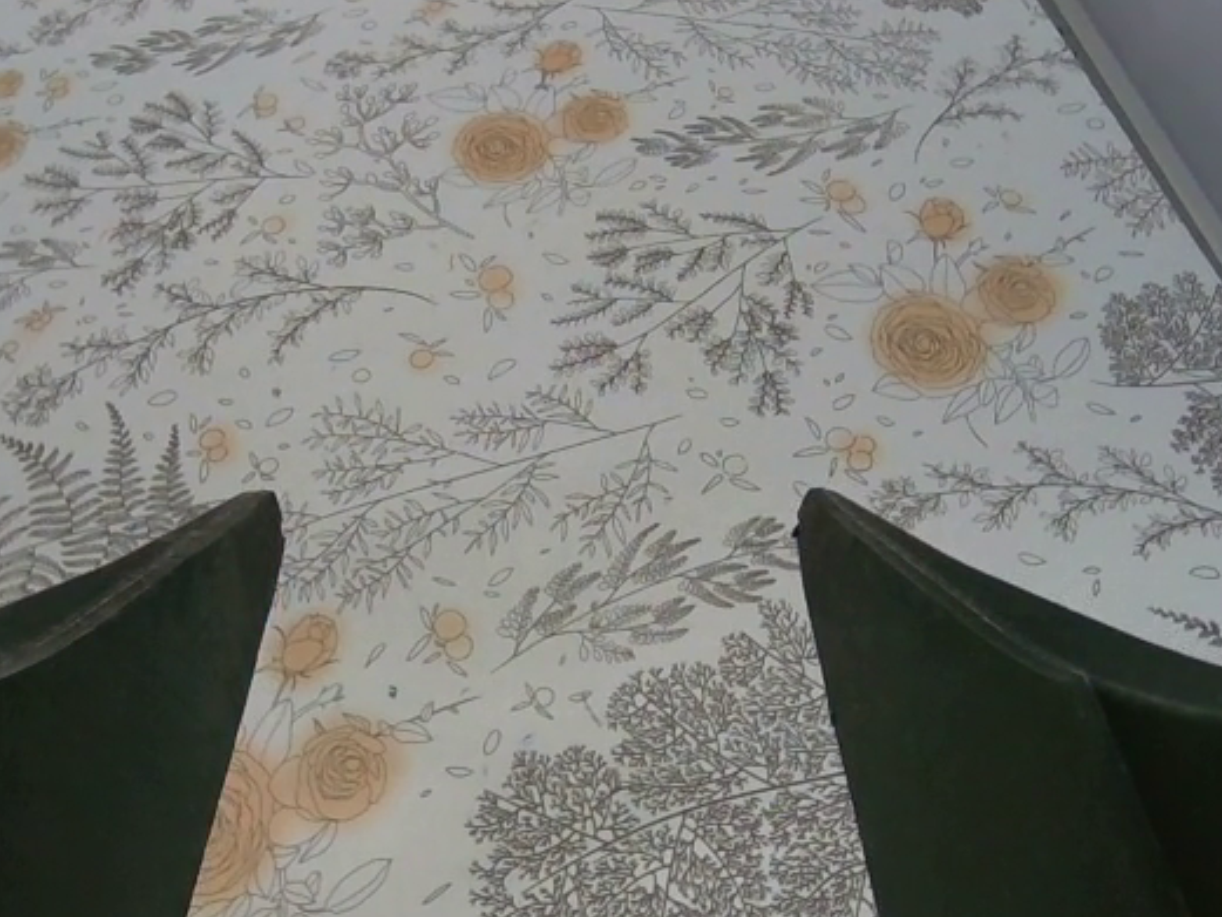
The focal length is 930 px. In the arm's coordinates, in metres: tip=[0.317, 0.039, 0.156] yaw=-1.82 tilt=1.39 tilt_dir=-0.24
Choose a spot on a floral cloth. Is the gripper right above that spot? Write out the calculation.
Floral cloth: at (535, 200)
Going straight down, the gripper lands at: (577, 698)
Offset right in the image ≈ -0.013 m
Offset up in the image ≈ 0.191 m
Image right, in the arm's axes = (cos(yaw), sin(yaw)) = (cos(-1.82), sin(-1.82)) = (-0.247, -0.969)
Image up, in the arm's axes = (-sin(yaw), cos(yaw)) = (0.969, -0.247)
Move = offset right · image right + offset up · image up = -0.013 · (-0.247, -0.969) + 0.191 · (0.969, -0.247) = (0.188, -0.035) m
Target = tip + move = (0.317, 0.039) + (0.188, -0.035) = (0.505, 0.004) m
Distance to move = √(0.188² + (-0.035)²) = 0.191 m
Lined up (within 0.02 m)? 0.191 ≥ 0.02, so no
